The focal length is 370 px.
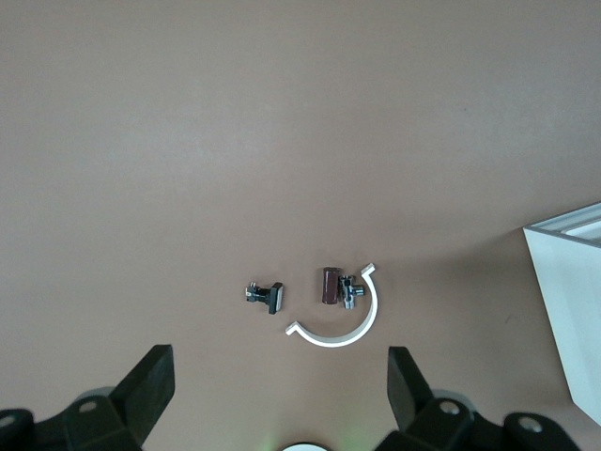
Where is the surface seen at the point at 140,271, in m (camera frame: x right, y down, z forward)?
(-0.306, 0.078, 0.681)

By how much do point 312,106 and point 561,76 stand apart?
41.4 centimetres

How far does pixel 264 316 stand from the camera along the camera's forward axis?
0.68 m

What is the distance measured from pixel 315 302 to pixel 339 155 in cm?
26.9

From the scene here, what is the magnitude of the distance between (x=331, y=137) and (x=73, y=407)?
57.7cm

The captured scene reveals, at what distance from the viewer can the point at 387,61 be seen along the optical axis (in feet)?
1.99

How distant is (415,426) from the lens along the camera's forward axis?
9.9 centimetres

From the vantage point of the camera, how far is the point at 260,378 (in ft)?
2.30

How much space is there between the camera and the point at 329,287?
64.9 cm

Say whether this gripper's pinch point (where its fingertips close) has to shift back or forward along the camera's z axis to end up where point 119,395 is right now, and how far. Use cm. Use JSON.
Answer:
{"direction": "back", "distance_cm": 4.8}

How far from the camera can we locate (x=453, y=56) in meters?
0.60

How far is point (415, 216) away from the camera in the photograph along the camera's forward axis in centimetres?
64.3

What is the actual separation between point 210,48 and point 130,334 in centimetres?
54.7

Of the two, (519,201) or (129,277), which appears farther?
(129,277)

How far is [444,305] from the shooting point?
66.5cm

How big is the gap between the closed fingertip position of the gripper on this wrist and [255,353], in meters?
0.56

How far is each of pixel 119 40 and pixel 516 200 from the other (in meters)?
0.74

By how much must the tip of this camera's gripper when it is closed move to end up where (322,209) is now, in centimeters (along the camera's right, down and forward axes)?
(4.4, -9.9, 48.4)

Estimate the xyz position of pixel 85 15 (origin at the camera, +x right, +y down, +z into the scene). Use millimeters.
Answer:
(-369, -363, 613)

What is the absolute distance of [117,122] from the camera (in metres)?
0.64

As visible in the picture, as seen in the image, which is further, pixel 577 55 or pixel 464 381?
pixel 464 381

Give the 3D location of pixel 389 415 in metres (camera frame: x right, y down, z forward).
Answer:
(0.166, 0.361, 0.702)

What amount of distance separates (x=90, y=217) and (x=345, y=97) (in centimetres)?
50.9

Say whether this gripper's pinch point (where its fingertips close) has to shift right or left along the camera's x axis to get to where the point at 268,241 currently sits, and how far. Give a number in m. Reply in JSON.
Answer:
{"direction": "left", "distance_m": 0.054}
